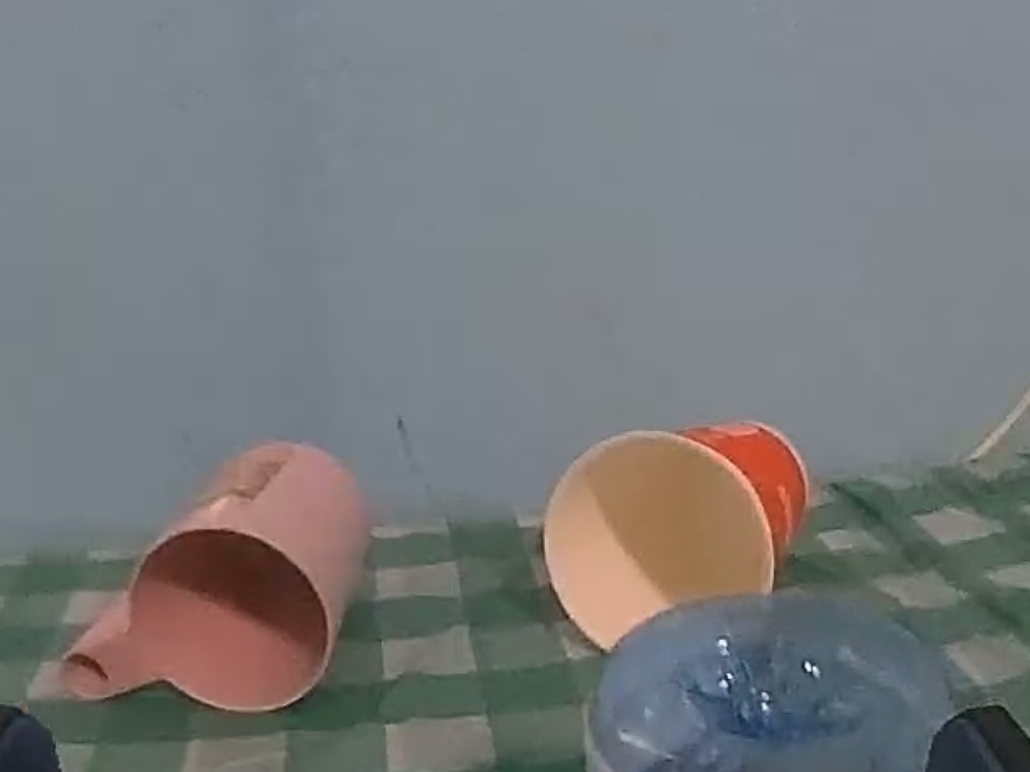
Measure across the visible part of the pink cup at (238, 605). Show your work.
True size ~ 7.6 cm
Edge pixels: (156, 540), (325, 675)
Size in the image = sqrt((325 - 156)**2 + (675 - 540)**2) = 216 px
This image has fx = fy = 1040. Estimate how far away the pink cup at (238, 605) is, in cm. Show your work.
Depth = focal length * true size / size in the image = 1040 * 7.6 / 216 = 36.6 cm
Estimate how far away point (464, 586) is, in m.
0.440
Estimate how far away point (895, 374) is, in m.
0.513
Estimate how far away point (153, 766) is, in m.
0.325
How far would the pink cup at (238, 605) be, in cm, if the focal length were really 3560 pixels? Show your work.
Depth = focal length * true size / size in the image = 3560 * 7.6 / 216 = 125.3 cm
